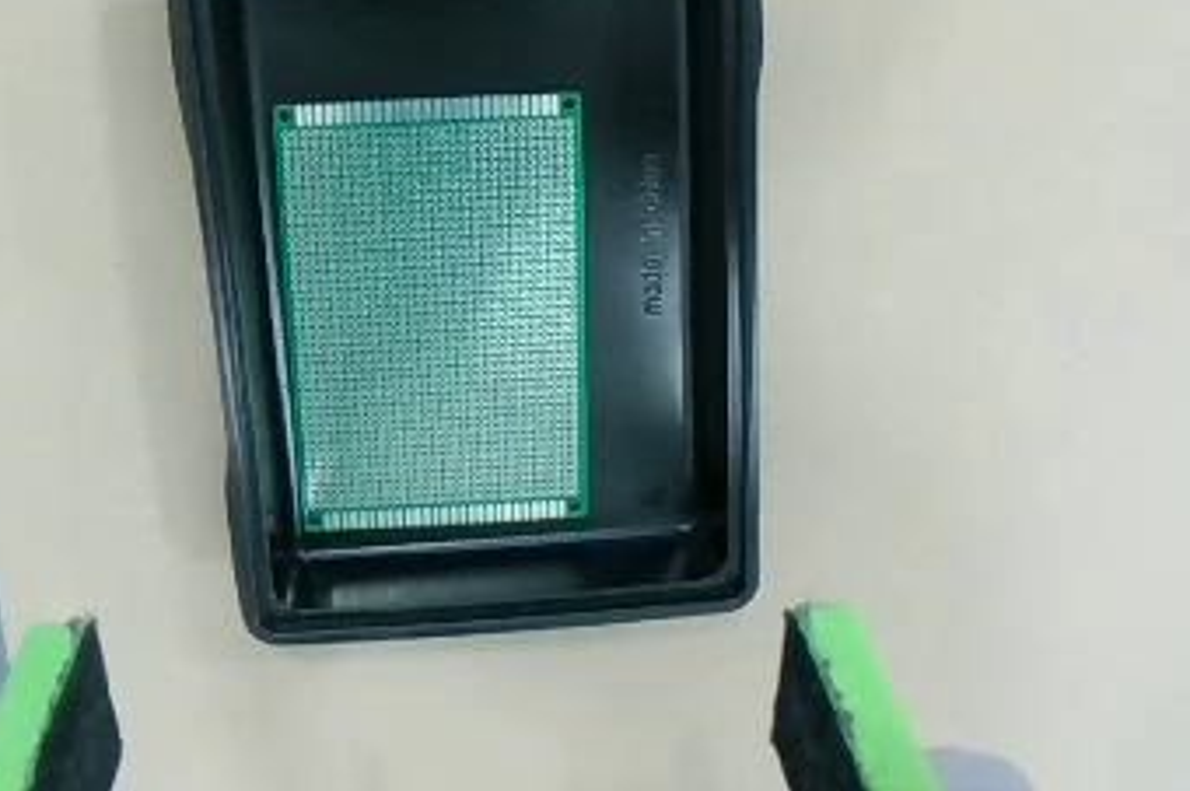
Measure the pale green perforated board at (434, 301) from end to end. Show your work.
True size ≈ 11.6 cm
Endpoints: (426, 102), (444, 522)
Size in pixels = sqrt((444 - 426)^2 + (522 - 102)^2) = 420 px
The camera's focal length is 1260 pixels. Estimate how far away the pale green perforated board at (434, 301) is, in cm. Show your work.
Depth = focal length * true size / size in pixels = 1260 * 11.6 / 420 = 34.8 cm
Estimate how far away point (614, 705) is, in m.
0.36
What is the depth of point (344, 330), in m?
0.33
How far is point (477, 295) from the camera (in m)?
0.33
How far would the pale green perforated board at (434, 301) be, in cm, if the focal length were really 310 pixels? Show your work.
Depth = focal length * true size / size in pixels = 310 * 11.6 / 420 = 8.6 cm
